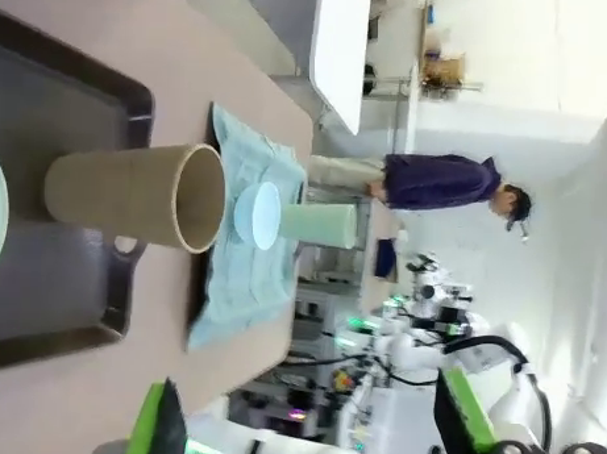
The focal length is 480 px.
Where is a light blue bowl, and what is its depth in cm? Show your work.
Position in the image: (256, 209)
Edge pixels: (257, 184), (257, 246)
Apparent span = 246 - 184 = 62 px
True span ≈ 9.9 cm
Depth = focal length · true span / apparent span = 480 · 9.9 / 62 = 76.6 cm
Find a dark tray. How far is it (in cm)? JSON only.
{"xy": [12, 86], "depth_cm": 32.6}
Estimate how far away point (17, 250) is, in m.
0.356
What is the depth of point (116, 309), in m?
0.492
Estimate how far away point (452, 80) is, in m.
4.171
